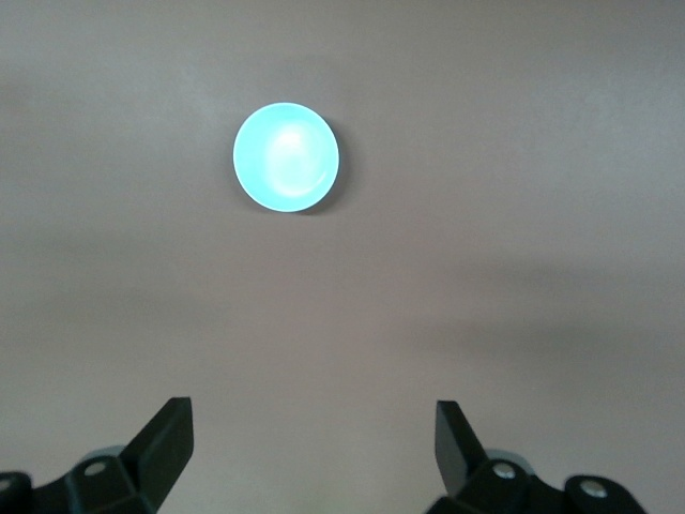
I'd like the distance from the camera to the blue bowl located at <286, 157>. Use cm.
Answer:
49.0 centimetres, roughly.
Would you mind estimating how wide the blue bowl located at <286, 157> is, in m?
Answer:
Around 0.119 metres across.
